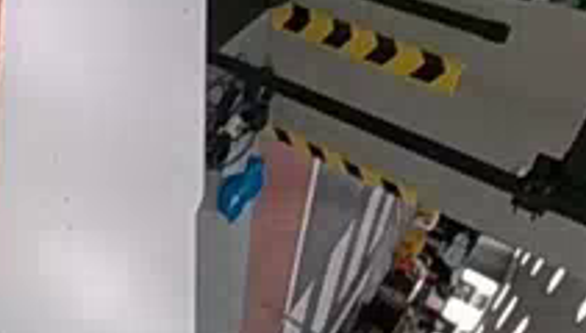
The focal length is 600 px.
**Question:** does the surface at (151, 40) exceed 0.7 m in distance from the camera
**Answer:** no

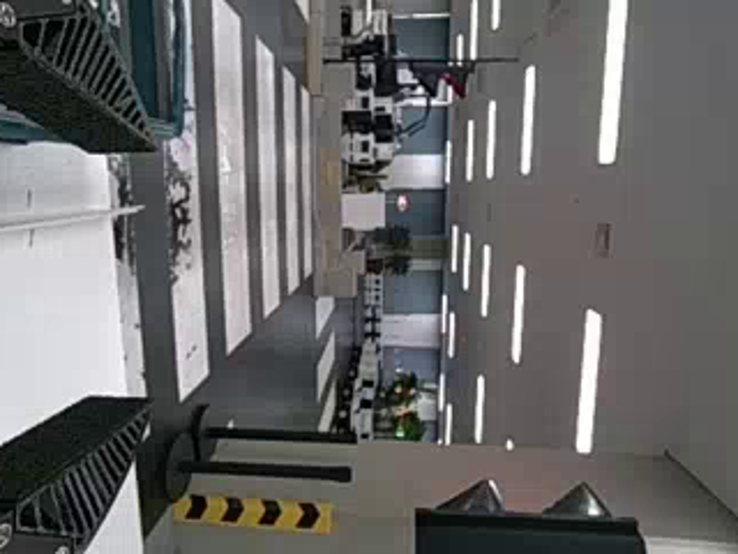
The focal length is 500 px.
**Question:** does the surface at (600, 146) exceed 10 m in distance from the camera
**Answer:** no

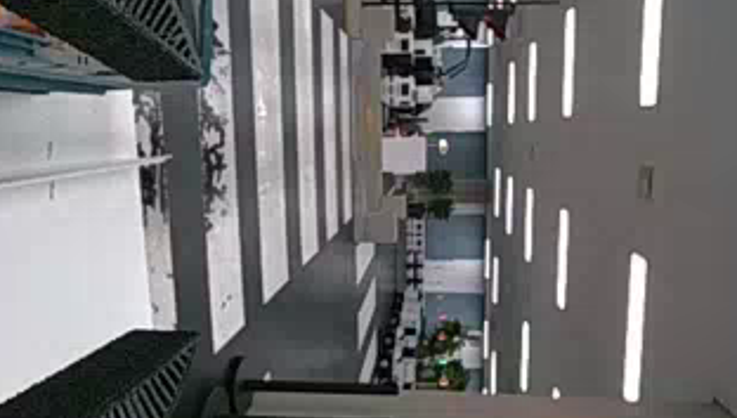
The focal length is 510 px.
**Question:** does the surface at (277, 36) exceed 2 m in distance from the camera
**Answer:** yes

